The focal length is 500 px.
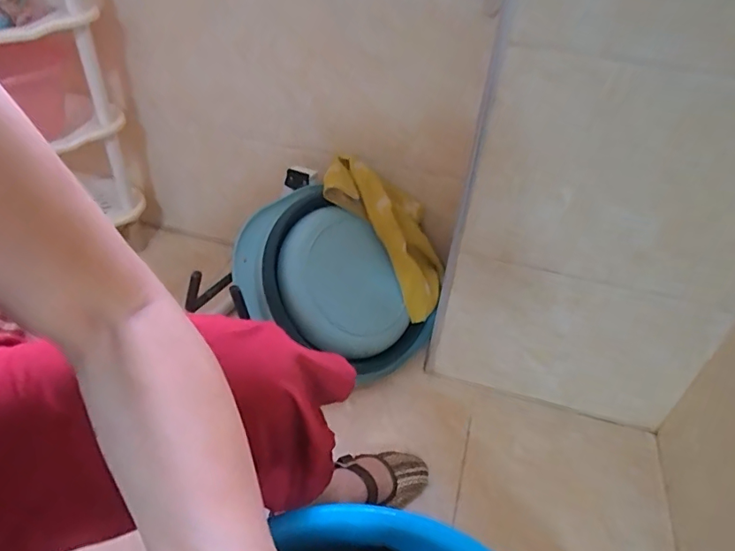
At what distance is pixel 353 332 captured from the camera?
2.876 feet

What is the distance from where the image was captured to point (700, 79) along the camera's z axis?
547mm

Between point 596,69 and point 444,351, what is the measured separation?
1.708 ft

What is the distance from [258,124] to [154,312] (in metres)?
0.82

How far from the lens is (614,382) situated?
83.9 cm

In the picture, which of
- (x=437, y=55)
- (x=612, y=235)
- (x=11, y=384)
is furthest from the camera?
(x=437, y=55)

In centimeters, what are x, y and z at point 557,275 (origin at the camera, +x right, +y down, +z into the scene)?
(29.0, 0.0, 76.4)

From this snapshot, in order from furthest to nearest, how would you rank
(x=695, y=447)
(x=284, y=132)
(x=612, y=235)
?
(x=284, y=132), (x=695, y=447), (x=612, y=235)

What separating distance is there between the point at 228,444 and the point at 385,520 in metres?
0.36

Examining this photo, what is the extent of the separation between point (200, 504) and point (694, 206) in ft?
2.27

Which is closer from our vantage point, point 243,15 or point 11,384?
point 11,384

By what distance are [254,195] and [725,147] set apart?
85.2 cm

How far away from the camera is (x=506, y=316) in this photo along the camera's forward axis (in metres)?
0.84

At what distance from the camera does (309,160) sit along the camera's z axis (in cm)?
103.1

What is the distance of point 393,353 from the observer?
0.93 m

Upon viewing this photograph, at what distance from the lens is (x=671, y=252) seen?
701 mm

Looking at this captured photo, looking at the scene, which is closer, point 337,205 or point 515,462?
point 515,462

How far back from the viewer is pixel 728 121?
586 millimetres

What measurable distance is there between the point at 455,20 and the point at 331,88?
260mm

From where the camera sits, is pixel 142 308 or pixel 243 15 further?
pixel 243 15

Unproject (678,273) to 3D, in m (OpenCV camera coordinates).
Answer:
(0.444, -0.003, 0.716)

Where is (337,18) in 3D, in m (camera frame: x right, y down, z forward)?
(-0.052, -0.448, 0.883)

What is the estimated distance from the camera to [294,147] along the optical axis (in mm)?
1028
